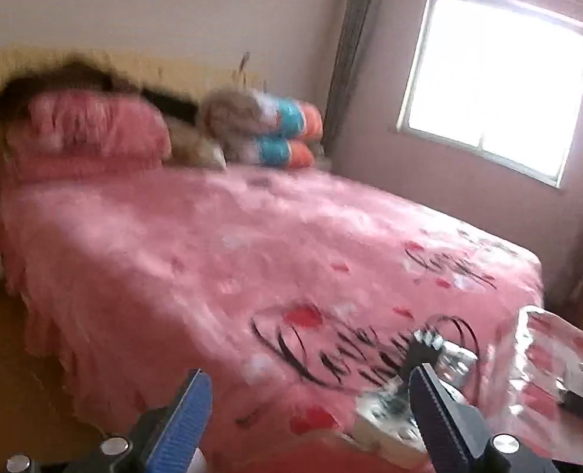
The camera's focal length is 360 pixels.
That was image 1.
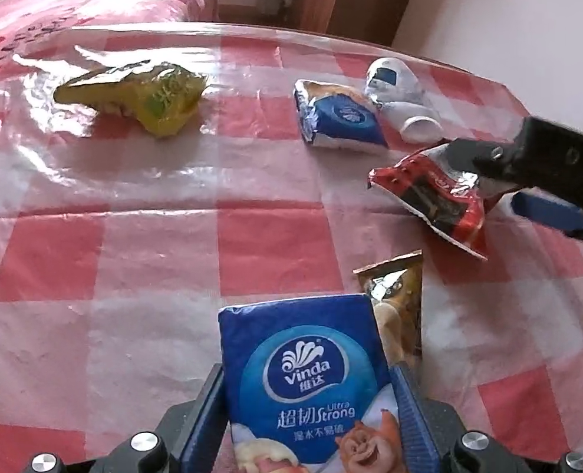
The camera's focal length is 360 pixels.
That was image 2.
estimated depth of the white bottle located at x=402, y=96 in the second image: 26 centimeters
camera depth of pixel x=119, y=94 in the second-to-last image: 135 centimeters
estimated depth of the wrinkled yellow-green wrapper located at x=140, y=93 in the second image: 20 centimeters
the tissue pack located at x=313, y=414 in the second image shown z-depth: 9 centimeters
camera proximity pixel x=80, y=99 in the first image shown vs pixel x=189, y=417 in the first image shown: Pixel x=189, y=417 in the first image shown
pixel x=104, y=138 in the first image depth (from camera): 121 centimeters
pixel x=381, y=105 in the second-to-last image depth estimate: 289 centimeters
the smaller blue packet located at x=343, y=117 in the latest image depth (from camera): 23 centimeters
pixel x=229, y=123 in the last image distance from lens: 23 centimeters
